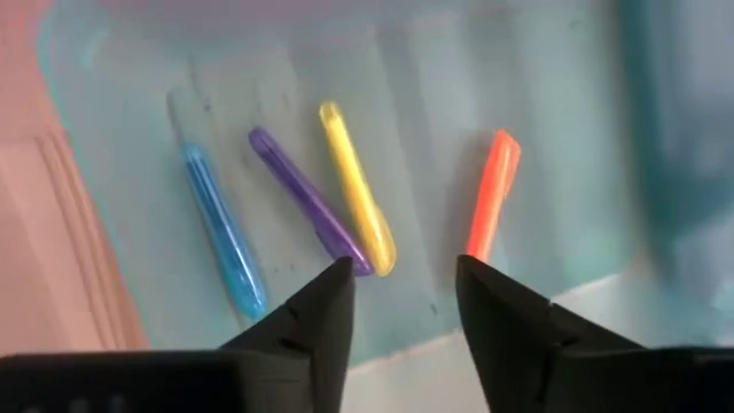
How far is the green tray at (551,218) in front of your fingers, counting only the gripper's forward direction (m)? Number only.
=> 0.099
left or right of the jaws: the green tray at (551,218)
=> right
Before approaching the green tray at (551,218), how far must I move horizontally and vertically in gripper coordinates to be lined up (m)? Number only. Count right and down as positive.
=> [0.089, 0.026]
